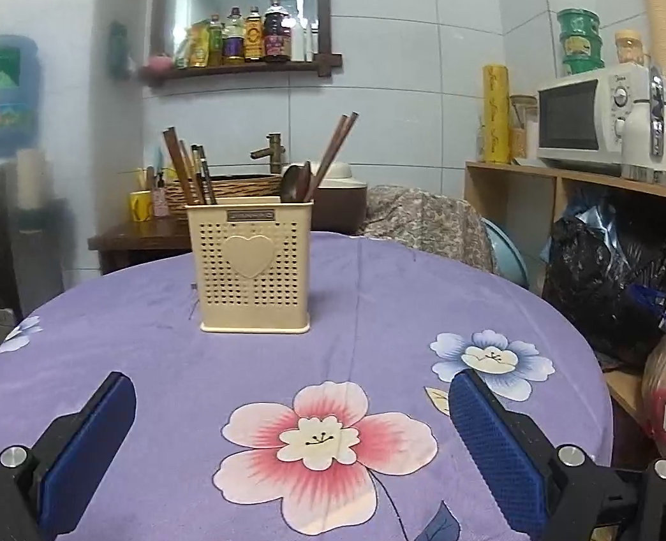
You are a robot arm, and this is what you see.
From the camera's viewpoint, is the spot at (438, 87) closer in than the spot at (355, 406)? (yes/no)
No.
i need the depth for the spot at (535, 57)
About 112.0 cm.
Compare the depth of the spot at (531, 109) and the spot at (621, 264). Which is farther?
The spot at (531, 109).
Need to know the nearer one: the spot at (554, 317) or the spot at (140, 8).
The spot at (554, 317).
